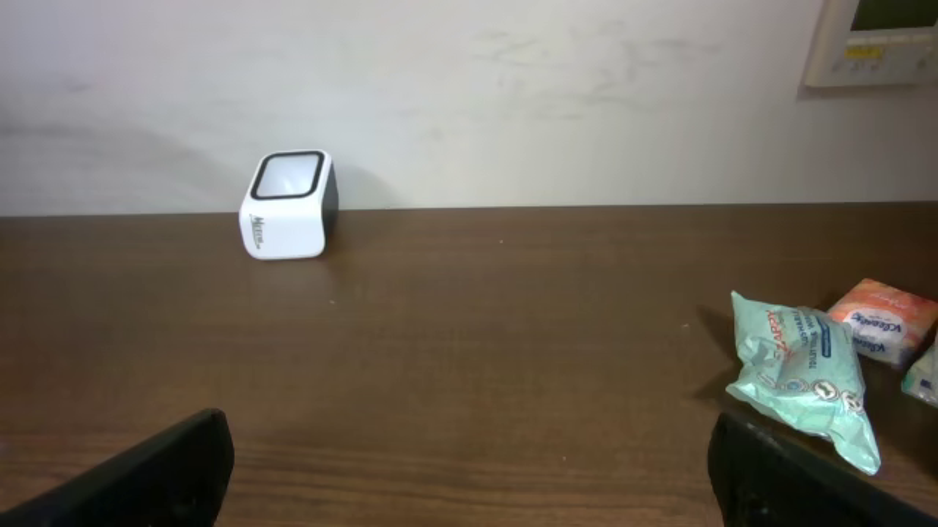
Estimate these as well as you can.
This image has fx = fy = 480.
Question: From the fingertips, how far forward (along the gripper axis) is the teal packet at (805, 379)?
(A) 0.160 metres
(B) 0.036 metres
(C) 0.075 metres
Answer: A

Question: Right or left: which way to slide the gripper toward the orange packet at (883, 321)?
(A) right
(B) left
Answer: A

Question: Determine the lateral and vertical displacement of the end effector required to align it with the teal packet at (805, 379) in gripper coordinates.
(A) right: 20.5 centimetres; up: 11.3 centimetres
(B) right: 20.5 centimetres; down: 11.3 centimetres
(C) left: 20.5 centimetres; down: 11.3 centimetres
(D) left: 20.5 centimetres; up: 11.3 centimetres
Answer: B

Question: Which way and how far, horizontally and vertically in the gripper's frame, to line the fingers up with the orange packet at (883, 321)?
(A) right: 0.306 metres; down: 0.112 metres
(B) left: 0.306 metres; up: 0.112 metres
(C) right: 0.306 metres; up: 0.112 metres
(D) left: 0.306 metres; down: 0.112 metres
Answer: A

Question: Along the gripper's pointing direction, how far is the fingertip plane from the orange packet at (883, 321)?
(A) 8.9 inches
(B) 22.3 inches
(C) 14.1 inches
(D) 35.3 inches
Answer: A

